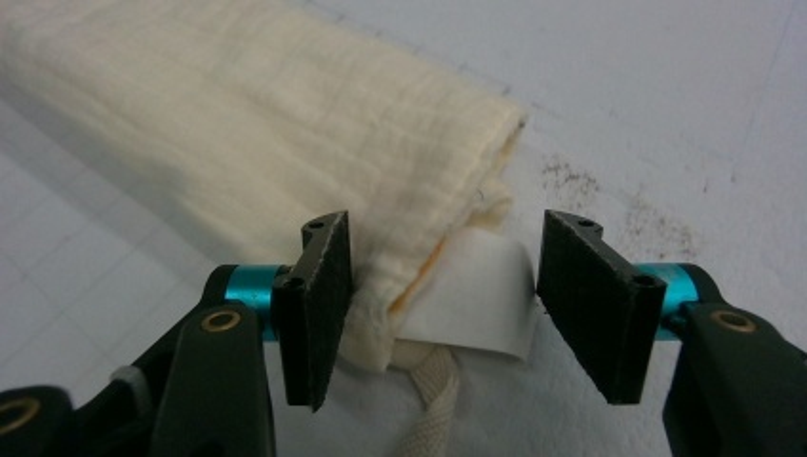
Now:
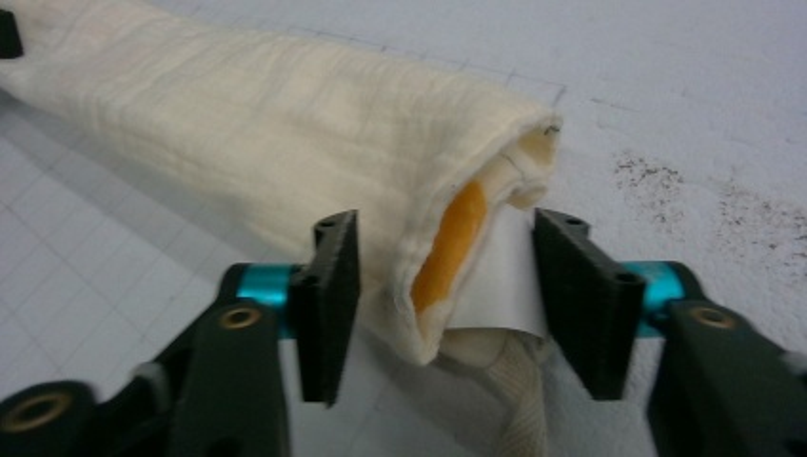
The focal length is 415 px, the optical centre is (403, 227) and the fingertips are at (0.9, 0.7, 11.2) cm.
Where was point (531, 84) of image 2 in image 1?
[480, 80]
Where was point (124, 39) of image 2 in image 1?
out of view
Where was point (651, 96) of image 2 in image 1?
[584, 110]
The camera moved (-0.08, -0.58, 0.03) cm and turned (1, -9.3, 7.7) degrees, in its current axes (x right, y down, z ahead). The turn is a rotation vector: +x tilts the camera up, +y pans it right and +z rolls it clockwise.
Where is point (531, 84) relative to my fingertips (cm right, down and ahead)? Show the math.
In image 1: (480, 80)
Lens distortion: small
Without the rotation = (480, 80) rotated by (-1, 9.3, -7.7) degrees = (530, 68)
Shift in y = 68 - 84 = -16 px
Pixels from centre = 68 - 227 = -159 px
Depth = (focal length · move down - pixels from centre · move ahead) / shift = (415 · (-0.58) - (-159) · 0.03) / (-16) = (-240.7 - (-4.77)) / (-16) = -235.93 / (-16) = 14.7 cm
Right of the camera = (x - centre x) · depth / focal length = (531 - 403) · 14.7 / 415 = 4.5 cm
Down from the camera = (y - centre y) · depth / focal length = (84 - 227) · 14.7 / 415 = -5.1 cm
From the fingertips = (right, down, depth) - fingertips = (4.5, -5.1, 14.7) - (0.9, 0.7, 11.2) = (3.6, -5.8, 3.5) cm
Is that point where the fingertips would close? no
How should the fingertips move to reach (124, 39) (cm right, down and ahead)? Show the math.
In image 1: out of view, so can't triangulate
Estimated depth ≈ 17.9 cm
Right of the camera = (x - centre x) · depth / focal length = (124 - 403) · 17.9 / 415 = -12.0 cm
Down from the camera = (y - centre y) · depth / focal length = (39 - 227) · 17.9 / 415 = -8.1 cm
From the fingertips = (right, down, depth) - fingertips = (-12.0, -8.1, 17.9) - (0.9, 0.7, 11.2) = (-12.9, -8.8, 6.7) cm
Is that point where the fingertips would close? no
